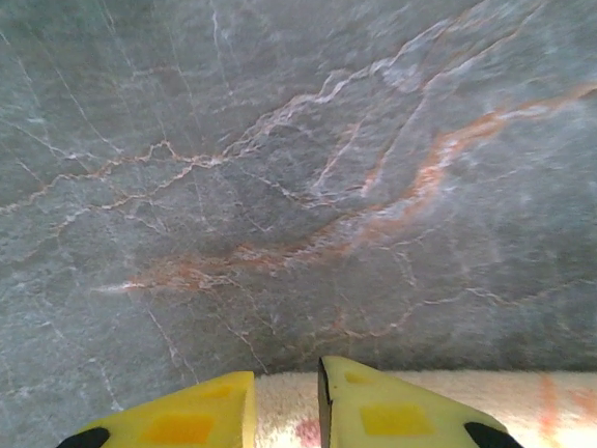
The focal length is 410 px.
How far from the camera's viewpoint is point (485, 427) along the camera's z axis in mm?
62

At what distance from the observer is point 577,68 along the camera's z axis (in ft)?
0.37

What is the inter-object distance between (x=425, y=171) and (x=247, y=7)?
6.4 centimetres

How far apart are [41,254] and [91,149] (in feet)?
0.11

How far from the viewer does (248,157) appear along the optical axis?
0.11m

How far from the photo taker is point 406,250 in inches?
4.61

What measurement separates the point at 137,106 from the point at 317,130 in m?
0.05

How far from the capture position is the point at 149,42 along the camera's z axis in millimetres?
105

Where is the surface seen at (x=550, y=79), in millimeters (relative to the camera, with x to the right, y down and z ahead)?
(68, -39, 113)

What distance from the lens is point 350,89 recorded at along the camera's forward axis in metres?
0.11

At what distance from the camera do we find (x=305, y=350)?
0.392ft

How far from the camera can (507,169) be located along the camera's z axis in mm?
115

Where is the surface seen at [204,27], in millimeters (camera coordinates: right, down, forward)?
(-24, -51, 105)

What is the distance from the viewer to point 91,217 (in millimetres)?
110

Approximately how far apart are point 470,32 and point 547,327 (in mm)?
87

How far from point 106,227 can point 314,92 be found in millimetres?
68

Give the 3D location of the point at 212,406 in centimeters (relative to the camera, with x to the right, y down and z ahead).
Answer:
(-1.5, 3.1, 6.9)

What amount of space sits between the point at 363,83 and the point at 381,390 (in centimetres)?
7.7
